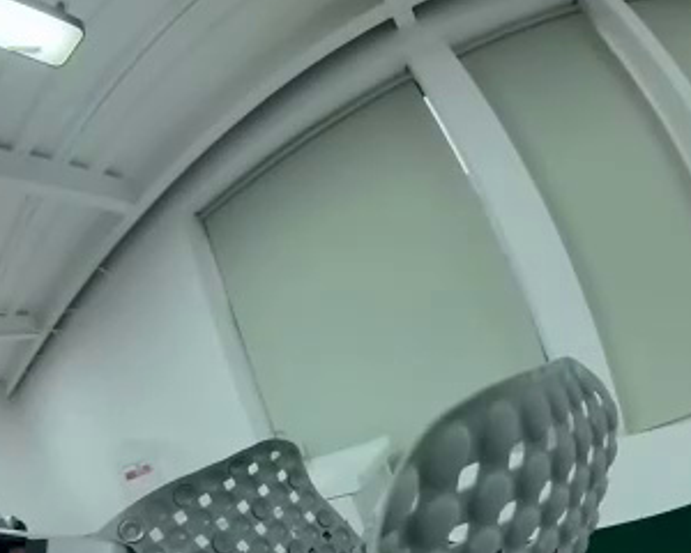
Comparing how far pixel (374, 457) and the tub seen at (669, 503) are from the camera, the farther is pixel (374, 457).
